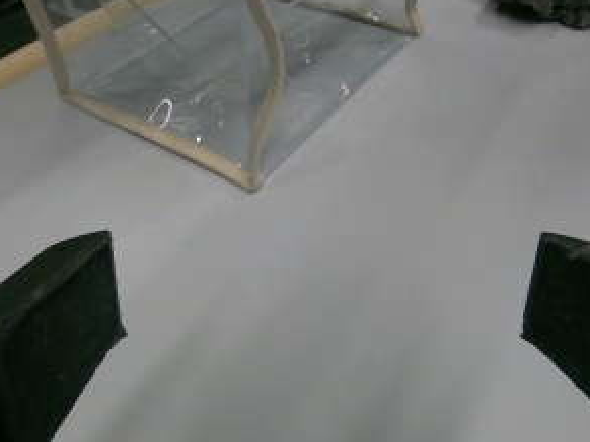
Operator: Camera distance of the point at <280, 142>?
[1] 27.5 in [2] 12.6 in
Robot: 2
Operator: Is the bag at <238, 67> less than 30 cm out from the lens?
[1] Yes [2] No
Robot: 2
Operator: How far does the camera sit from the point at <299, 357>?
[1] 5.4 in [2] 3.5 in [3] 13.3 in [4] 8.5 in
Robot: 4
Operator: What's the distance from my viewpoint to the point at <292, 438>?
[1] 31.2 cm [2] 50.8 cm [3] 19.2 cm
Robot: 3
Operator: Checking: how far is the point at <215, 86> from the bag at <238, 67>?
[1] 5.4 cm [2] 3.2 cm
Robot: 2
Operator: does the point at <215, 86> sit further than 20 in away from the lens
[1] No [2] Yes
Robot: 1
